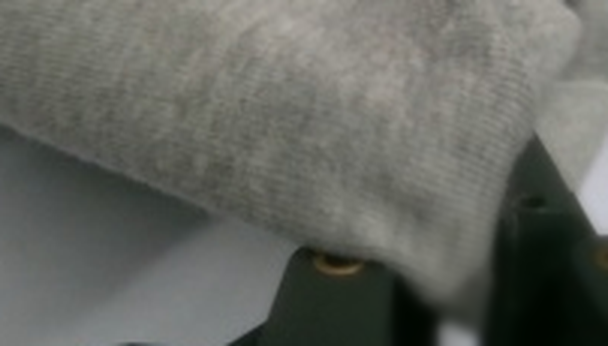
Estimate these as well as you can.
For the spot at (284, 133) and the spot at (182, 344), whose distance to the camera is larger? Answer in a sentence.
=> The spot at (182, 344) sits farther back.
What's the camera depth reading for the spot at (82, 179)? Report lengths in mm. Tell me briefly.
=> Estimated at 170 mm.
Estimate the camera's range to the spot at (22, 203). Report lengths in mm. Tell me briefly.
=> Estimated at 163 mm.
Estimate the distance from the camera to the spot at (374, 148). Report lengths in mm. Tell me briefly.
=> Looks like 80 mm.
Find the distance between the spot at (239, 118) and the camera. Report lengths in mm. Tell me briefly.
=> 85 mm, roughly.
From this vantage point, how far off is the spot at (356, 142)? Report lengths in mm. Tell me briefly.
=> 80 mm from the camera.
